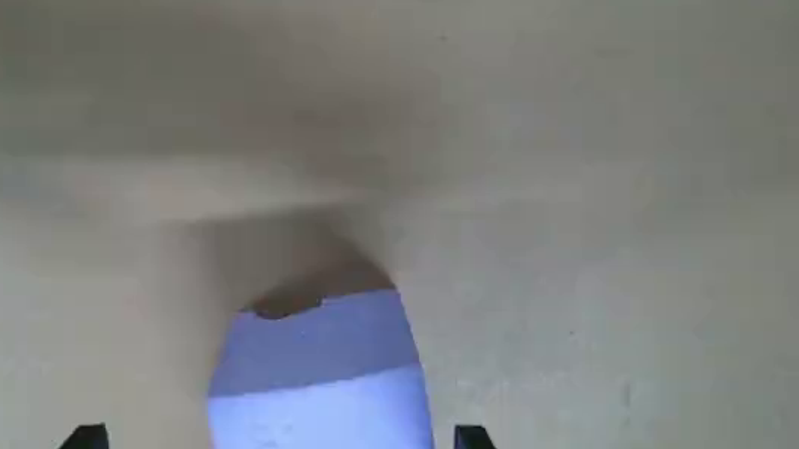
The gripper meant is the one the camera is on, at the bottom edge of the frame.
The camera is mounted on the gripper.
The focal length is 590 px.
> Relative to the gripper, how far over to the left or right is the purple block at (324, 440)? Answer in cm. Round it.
1 to the right
